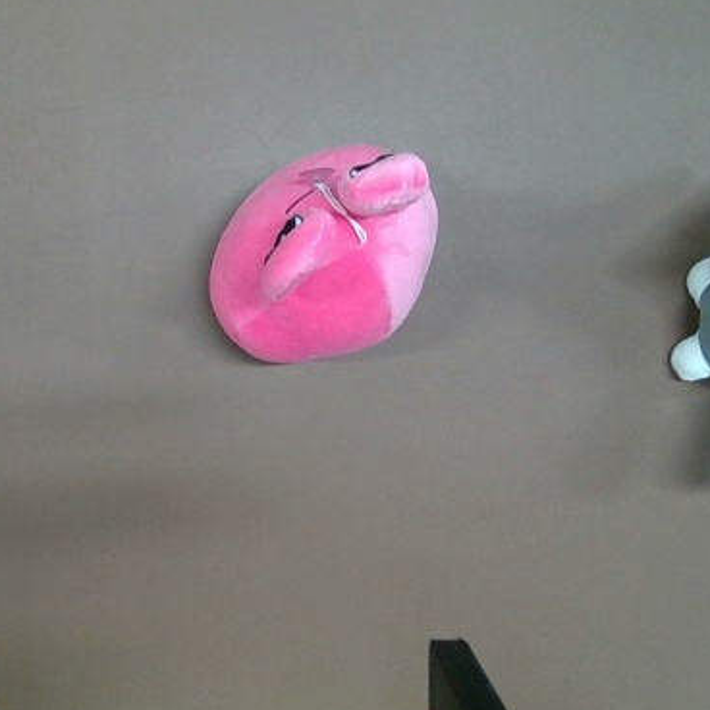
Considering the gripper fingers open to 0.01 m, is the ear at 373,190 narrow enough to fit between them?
No
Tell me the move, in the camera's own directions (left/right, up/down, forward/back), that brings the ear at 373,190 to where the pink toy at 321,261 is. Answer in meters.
0.030 to the left, 0.039 down and 0.036 forward
